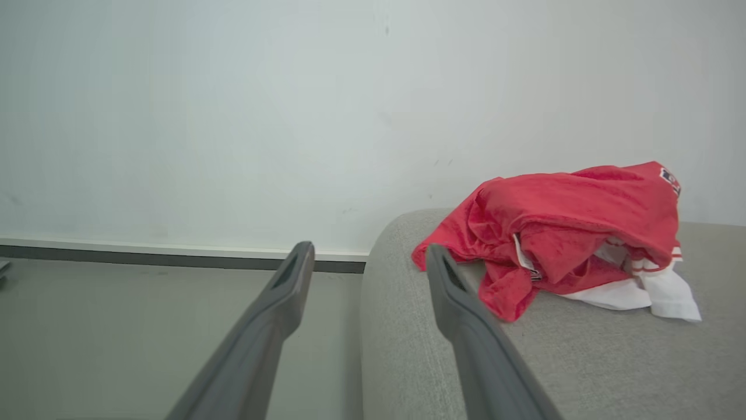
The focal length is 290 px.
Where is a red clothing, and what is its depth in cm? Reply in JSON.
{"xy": [566, 210], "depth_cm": 23.9}
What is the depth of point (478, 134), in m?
0.633
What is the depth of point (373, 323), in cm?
37.3
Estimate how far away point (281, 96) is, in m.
0.572
